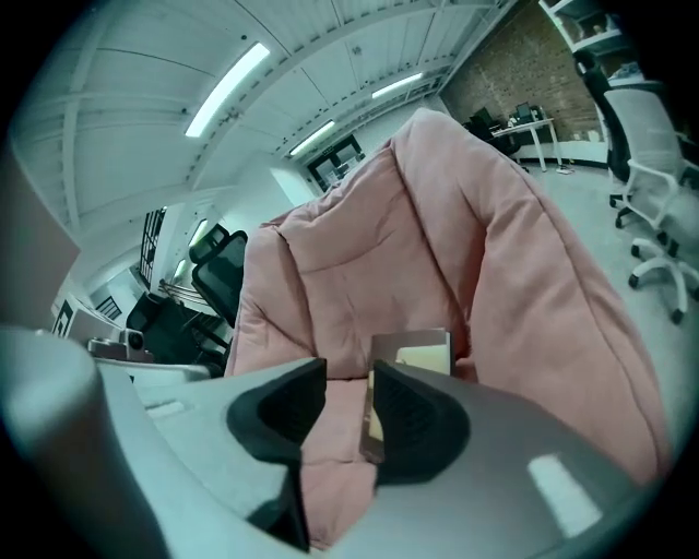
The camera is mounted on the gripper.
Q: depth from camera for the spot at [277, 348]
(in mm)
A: 361
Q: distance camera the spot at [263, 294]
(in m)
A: 0.406
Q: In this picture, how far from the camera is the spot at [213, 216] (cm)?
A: 369.1
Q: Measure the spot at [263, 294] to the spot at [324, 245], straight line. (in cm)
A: 20.8
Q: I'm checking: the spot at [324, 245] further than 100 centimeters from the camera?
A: Nope
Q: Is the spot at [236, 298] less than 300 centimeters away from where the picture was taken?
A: Yep
